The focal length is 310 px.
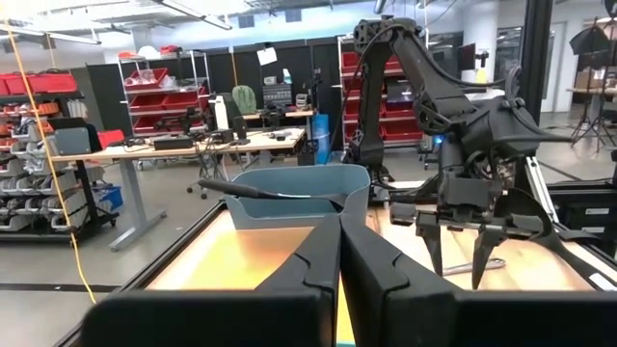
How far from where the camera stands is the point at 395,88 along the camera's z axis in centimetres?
385.9

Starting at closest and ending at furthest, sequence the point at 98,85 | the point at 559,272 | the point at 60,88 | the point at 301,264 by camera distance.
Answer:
the point at 301,264 < the point at 559,272 < the point at 60,88 < the point at 98,85

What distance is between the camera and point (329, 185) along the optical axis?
0.691 meters

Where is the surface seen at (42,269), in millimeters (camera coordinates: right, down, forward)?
(-1977, 686, 2276)

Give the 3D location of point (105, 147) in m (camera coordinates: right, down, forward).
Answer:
(-1.574, -0.218, 2.370)

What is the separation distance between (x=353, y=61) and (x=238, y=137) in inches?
83.88

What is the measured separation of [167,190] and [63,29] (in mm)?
2931

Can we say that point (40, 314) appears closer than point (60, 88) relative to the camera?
Yes

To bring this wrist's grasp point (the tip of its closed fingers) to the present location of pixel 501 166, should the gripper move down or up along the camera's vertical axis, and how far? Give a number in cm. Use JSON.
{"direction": "up", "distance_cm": 3.2}

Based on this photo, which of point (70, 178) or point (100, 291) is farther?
point (70, 178)

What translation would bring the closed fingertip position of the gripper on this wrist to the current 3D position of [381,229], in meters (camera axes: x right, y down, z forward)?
(0.136, 0.093, 0.543)

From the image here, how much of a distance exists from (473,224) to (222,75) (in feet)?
14.551

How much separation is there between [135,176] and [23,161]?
800 millimetres

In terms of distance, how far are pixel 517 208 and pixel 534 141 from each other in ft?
0.944

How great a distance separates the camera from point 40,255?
97.46 inches

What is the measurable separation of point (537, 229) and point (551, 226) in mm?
252

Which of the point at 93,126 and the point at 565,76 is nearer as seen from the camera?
the point at 93,126

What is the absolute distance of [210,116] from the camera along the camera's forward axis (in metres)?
2.756

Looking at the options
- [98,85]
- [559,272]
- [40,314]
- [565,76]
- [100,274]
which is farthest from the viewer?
[98,85]

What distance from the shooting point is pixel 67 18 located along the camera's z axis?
440.4 centimetres

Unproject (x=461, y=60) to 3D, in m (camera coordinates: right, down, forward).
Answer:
(1.700, -1.316, 3.511)

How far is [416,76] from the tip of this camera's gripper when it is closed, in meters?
0.449

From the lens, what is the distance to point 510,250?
1.762ft

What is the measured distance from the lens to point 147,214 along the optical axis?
3.160m

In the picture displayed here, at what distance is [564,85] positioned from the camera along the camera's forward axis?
12.294 feet

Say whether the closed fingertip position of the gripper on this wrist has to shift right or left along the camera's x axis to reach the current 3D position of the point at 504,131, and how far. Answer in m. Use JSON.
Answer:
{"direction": "right", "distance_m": 0.216}

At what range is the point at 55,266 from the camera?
229.3cm
